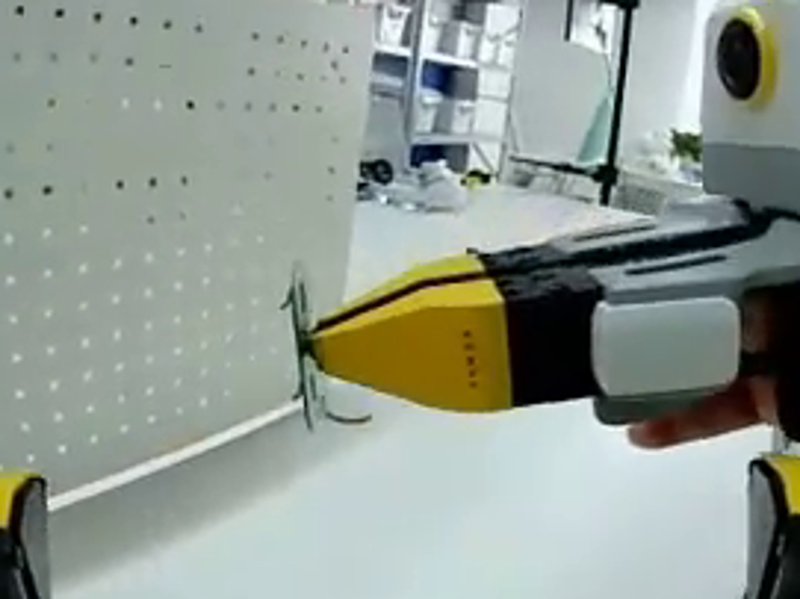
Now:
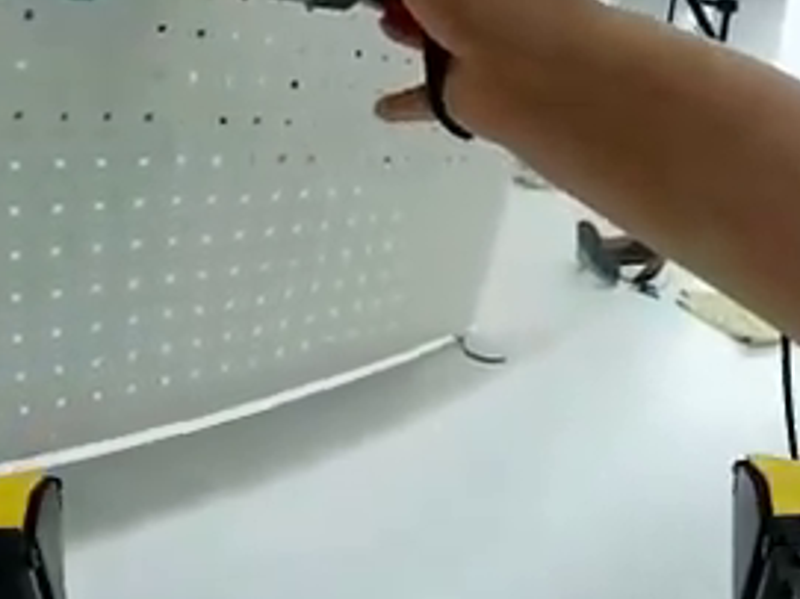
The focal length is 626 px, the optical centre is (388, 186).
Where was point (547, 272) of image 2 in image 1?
hidden
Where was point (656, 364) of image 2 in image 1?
hidden
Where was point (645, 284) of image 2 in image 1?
hidden
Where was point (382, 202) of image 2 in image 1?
[204, 258]
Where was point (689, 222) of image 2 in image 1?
moved
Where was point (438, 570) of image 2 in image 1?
out of view
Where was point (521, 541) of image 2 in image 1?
out of view
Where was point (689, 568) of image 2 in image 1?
out of view
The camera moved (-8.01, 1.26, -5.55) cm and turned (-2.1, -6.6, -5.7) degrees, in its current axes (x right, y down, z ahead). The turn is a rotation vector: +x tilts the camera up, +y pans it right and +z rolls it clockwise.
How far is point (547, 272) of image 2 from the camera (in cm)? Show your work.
Match in image 1: hidden, so can't triangulate
Depth by eye ≈ 94.5 cm
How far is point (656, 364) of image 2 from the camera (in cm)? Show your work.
Match in image 1: hidden, so can't triangulate
Depth by eye ≈ 68.0 cm
